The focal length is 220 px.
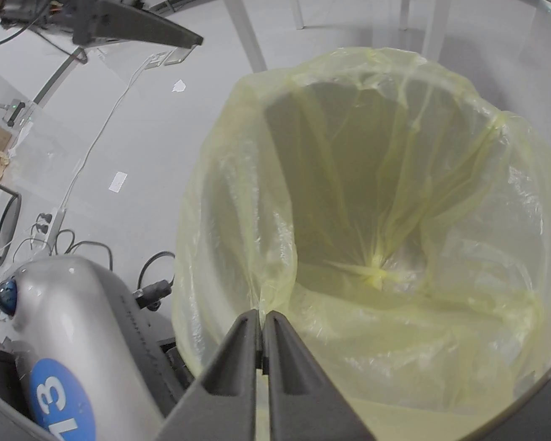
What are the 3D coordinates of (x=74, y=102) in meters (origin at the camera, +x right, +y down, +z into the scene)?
(-1.328, -0.754, 0.957)

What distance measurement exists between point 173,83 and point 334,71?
74.2 centimetres

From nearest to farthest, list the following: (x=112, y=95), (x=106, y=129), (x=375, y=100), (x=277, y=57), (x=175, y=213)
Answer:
(x=375, y=100)
(x=175, y=213)
(x=277, y=57)
(x=106, y=129)
(x=112, y=95)

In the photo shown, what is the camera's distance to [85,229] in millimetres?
509

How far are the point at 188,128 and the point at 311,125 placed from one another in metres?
0.476

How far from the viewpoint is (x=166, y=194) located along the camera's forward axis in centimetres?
46.2

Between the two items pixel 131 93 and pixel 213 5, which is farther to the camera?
pixel 213 5

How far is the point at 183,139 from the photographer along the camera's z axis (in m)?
0.510

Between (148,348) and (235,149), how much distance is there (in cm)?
19.9

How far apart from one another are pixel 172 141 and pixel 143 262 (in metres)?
0.319

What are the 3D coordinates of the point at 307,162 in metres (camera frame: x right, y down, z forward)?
(0.028, -0.050, 0.184)

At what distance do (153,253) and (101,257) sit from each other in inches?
7.51

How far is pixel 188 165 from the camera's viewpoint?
48.1 cm

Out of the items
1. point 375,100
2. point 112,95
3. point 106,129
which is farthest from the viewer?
point 112,95

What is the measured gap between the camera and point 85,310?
148 mm

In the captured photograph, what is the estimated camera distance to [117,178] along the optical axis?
0.538m

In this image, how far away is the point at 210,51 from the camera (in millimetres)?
649

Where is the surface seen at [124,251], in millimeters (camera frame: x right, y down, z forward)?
(-353, 80, 444)

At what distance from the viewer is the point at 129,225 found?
0.463 metres

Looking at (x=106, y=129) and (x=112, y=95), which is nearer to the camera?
(x=106, y=129)

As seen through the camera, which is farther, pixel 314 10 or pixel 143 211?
pixel 314 10

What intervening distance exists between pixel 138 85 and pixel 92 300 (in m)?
0.951

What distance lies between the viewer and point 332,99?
14.2 centimetres
